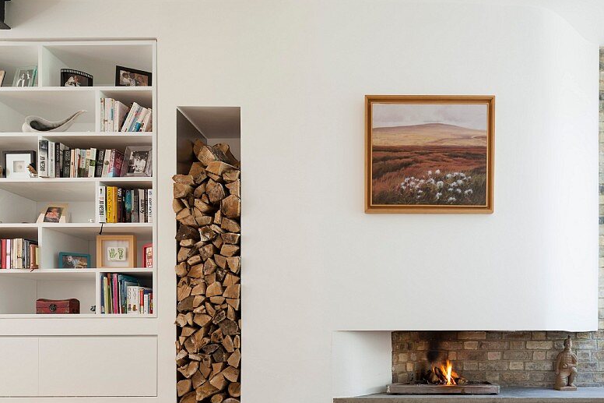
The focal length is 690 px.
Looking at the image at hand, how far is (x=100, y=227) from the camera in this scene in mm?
4553

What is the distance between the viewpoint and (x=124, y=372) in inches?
174

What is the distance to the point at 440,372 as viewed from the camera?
4707 millimetres

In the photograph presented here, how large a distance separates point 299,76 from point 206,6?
76 cm

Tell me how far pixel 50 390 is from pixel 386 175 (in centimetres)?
254

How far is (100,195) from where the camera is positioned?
14.9 feet

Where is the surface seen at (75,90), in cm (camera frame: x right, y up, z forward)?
(-150, 73, 461)

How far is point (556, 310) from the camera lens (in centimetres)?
449

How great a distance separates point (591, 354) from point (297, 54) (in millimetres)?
2959

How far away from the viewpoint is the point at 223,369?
4.37m

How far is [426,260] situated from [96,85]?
8.74 feet

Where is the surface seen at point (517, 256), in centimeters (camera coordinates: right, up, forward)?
(142, -36, 445)

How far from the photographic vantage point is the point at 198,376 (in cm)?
436

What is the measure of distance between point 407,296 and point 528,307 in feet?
2.62

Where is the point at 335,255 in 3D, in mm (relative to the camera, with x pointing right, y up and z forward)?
(215, -348, 4444)

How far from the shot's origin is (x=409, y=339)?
488cm

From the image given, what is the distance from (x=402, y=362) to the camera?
487cm

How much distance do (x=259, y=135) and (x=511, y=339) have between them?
230cm
